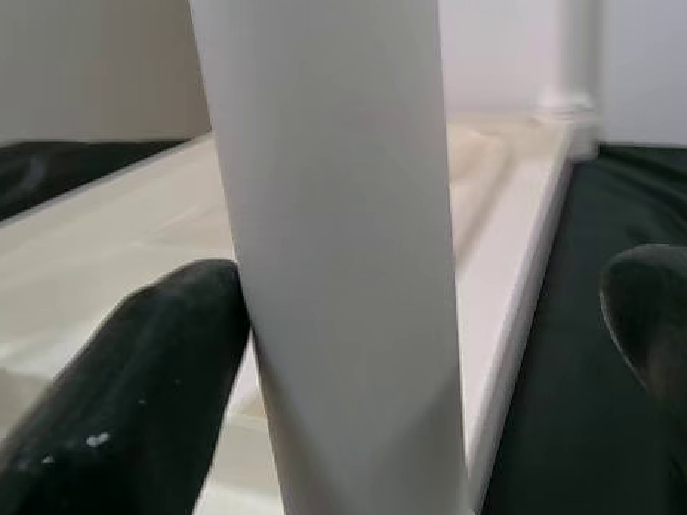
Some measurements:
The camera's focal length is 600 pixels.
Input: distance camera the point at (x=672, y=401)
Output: It's about 78 mm away.
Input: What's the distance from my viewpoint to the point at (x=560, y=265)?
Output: It's roughly 372 mm from the lens.
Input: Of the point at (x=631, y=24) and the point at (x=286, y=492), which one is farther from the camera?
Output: The point at (x=631, y=24) is farther.
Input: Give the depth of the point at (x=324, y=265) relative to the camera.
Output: 82 mm, roughly.
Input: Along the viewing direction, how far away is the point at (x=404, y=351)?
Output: 87 mm.
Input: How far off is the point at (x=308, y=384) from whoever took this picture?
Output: Roughly 89 mm.
